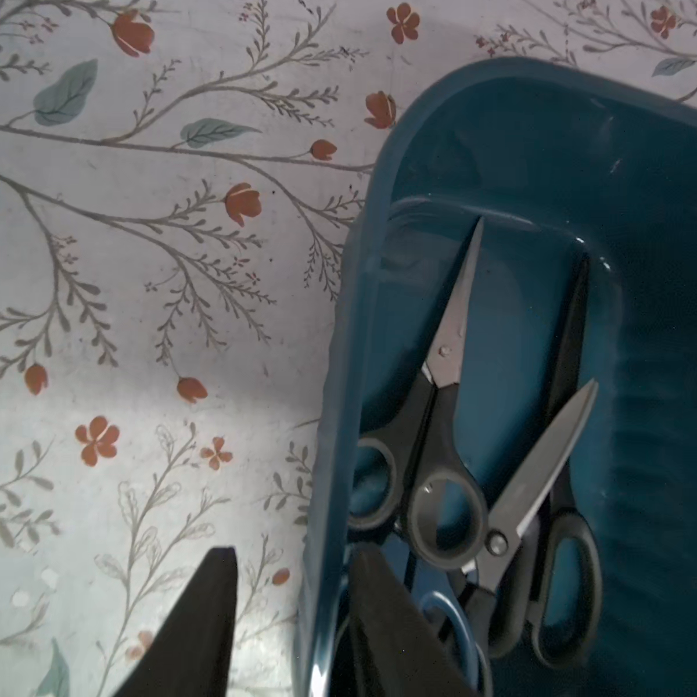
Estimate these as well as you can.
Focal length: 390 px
- fingertips to the dark teal storage box at (583, 163) under 40 cm? Return a boolean.
- true
- fingertips to the scissors at (552, 521) under 6.3 cm? Return a boolean.
- false
